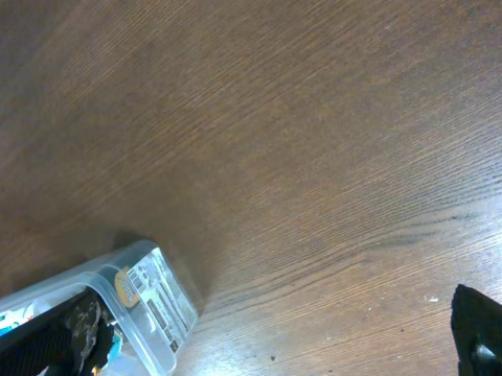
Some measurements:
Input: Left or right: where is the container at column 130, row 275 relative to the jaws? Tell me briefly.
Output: The container is positioned to the gripper's left.
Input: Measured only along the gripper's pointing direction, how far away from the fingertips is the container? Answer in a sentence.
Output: The axial distance from the jaws to the container is 16.1 centimetres.
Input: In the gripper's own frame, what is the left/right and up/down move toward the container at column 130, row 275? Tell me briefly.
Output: Go 11.5 centimetres left and 11.9 centimetres down.
